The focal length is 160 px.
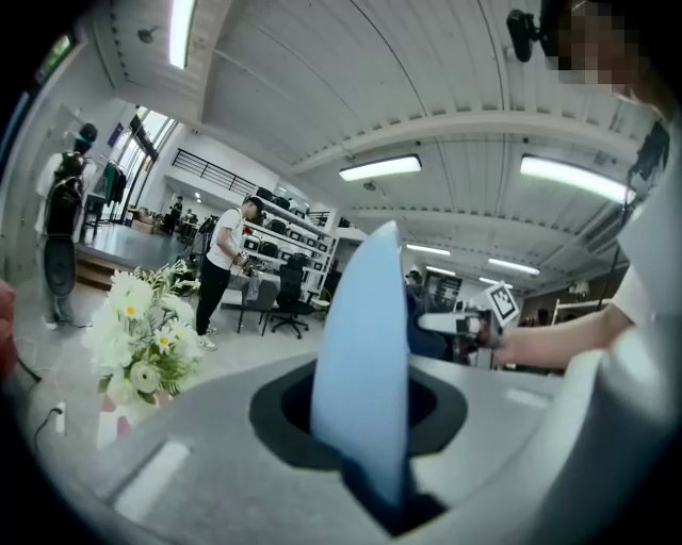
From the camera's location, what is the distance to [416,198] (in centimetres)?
288.4

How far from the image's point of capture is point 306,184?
3.210 metres

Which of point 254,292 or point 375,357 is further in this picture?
point 254,292

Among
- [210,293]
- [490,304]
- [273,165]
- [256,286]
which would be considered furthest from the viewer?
[273,165]

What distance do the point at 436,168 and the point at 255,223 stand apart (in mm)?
2851

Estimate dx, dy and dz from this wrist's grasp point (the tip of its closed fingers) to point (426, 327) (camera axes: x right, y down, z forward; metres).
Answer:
(0.113, 0.035, 0.120)

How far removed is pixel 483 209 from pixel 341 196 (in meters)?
3.030

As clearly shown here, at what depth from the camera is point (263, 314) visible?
95.53 inches

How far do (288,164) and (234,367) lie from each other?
11.381ft

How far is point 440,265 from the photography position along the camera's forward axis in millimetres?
4767

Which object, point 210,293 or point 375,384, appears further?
point 210,293

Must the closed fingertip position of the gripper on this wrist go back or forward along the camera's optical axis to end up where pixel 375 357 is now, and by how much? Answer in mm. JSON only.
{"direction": "back", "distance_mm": 38}

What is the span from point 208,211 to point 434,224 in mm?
6891

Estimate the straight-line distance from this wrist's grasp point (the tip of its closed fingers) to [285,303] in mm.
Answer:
2573

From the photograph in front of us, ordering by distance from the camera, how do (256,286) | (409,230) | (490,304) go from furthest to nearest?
(409,230) > (256,286) > (490,304)

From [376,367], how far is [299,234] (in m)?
3.152

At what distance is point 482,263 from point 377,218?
3.378 meters

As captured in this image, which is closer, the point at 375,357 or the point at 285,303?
the point at 375,357

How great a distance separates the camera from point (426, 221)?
3.501m

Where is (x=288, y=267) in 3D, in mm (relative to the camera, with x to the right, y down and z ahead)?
(-1010, -52, 2555)

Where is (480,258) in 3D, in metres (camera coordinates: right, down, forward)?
(3.833, -0.375, 3.963)

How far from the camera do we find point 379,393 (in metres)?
0.064

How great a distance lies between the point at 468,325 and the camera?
8.07 inches

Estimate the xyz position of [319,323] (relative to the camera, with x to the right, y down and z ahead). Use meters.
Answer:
(-0.602, 1.041, 3.077)

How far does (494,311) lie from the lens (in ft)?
0.645

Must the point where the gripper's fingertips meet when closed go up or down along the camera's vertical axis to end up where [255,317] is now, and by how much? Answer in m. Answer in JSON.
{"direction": "down", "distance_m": 0.705}

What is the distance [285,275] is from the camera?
2455 mm
